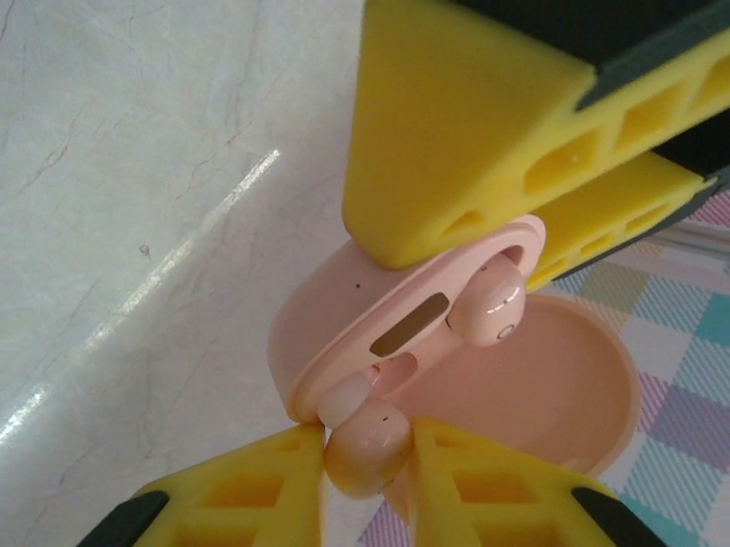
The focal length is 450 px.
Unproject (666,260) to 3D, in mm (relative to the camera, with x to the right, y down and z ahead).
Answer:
(519, -25, 751)

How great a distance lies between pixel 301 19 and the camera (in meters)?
0.31

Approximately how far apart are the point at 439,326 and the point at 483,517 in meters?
0.04

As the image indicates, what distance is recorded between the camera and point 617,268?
77.5 centimetres

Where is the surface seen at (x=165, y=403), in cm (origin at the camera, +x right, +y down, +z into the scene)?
(-14.2, 9.4, 32.6)

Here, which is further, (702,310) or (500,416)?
(702,310)

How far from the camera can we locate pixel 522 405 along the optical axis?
96 mm

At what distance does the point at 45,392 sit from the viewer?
0.26 metres

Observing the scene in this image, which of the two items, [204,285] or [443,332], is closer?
[443,332]

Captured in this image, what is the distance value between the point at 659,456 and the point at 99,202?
2.321 ft

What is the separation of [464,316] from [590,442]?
38 millimetres

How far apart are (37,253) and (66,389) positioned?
0.09 metres

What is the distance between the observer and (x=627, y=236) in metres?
0.10

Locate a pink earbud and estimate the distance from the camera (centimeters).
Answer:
(367, 435), 7.9 centimeters

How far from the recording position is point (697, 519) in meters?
0.55

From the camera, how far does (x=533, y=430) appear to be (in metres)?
0.09

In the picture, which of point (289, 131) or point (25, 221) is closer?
point (25, 221)

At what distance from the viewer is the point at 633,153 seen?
0.07 m
